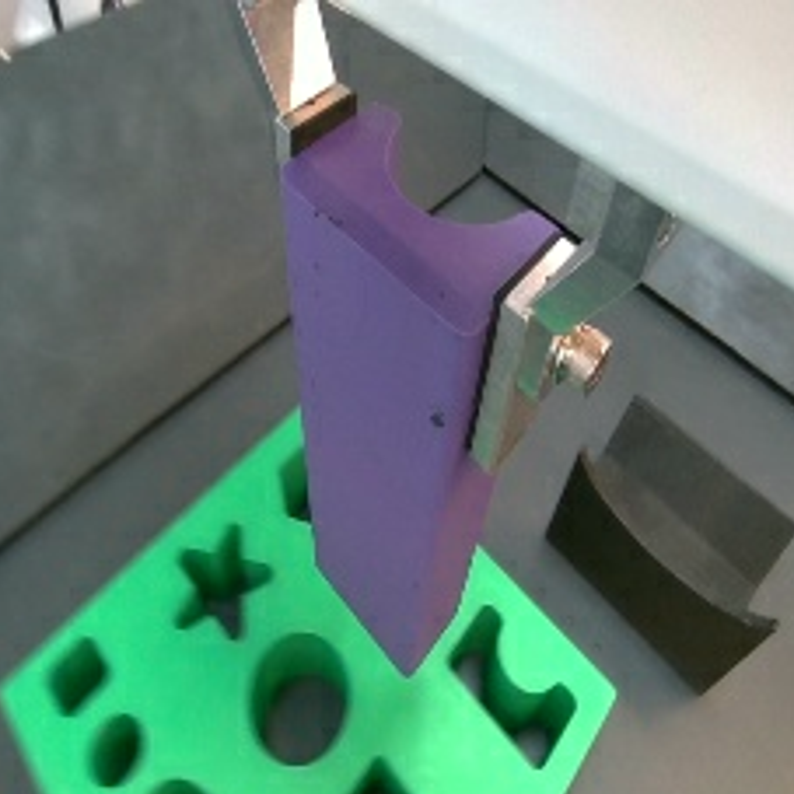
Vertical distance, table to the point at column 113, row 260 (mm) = 76
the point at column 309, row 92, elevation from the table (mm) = 258
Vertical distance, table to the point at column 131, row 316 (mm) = 52
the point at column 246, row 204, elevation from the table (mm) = 66
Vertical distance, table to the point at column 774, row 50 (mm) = 303
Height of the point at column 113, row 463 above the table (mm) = 0
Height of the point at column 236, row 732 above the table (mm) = 49
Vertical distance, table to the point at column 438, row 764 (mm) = 48
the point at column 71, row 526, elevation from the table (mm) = 0
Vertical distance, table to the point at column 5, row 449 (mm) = 36
